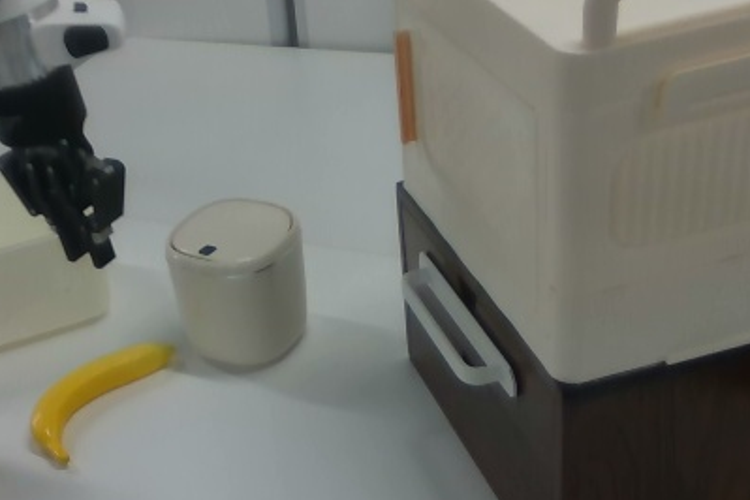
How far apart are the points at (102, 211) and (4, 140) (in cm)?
9.4
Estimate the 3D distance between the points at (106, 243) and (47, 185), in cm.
6.8
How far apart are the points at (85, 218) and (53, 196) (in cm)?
4.2
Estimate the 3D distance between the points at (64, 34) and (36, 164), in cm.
12.5
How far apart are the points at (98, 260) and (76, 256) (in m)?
0.04
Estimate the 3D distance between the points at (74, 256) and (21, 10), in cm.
23.5
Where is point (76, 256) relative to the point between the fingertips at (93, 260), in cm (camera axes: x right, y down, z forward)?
-1.5, -0.3, 0.6
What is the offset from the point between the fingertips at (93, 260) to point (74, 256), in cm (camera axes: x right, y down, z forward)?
-1.7, -0.3, 0.4
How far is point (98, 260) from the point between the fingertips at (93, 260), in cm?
2.5
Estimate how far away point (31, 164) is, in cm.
92.3
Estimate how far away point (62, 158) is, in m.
0.90
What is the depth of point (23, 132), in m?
0.88
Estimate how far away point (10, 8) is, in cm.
82.4
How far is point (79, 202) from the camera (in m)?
0.93
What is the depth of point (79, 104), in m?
0.90
